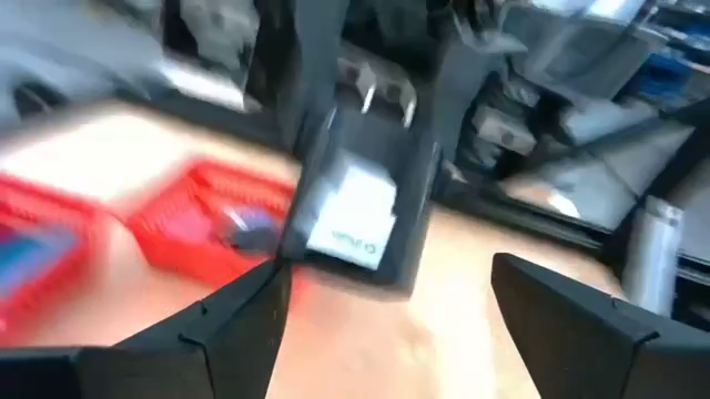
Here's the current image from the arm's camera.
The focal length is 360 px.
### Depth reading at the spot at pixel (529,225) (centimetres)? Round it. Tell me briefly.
About 48 cm from the camera.

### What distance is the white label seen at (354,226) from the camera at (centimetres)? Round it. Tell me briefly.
Looks like 10 cm.

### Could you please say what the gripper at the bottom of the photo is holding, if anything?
Nothing; its fingers are open.

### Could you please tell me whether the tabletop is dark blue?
No, it isn't.

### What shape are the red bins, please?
Roughly rectangular.

